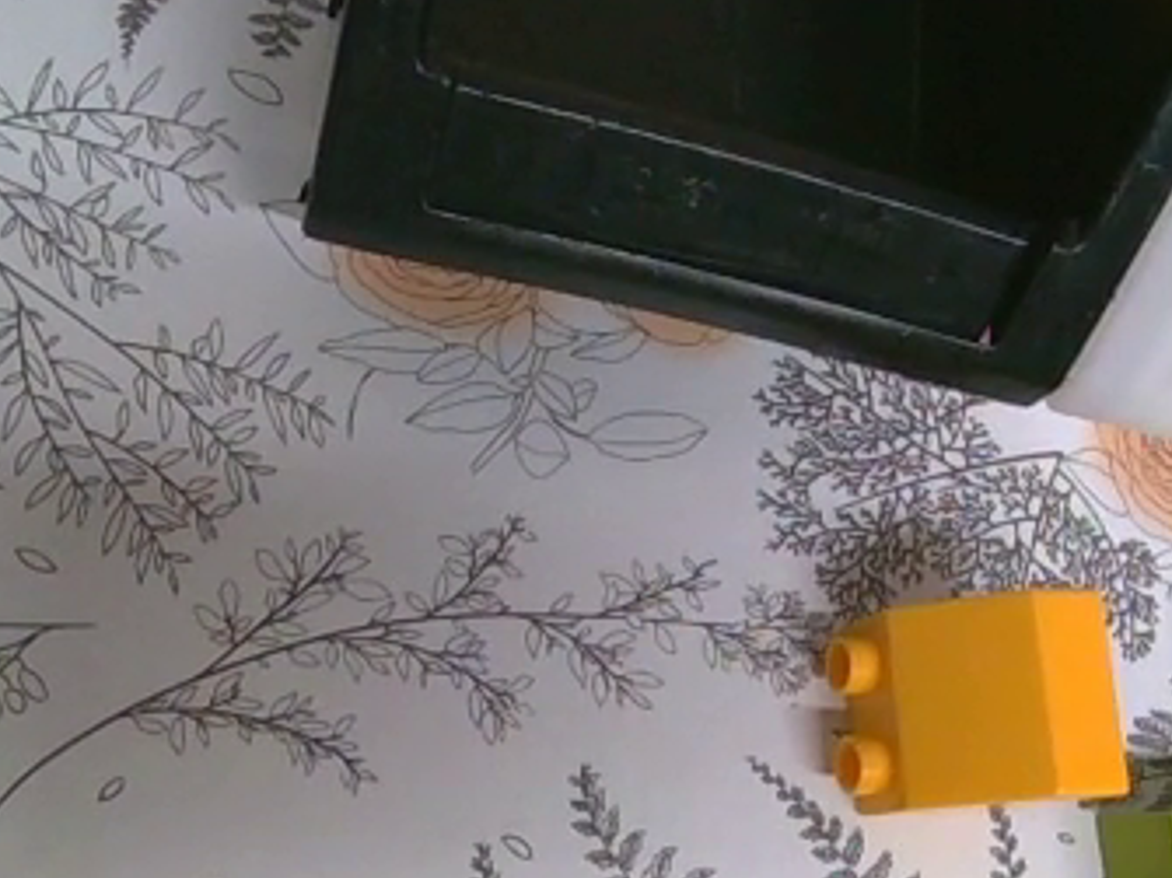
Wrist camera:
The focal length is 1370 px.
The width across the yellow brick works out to 1.7 in.
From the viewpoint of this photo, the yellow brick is 8.1 in away.
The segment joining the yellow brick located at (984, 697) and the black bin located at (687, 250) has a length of 3.2 in.
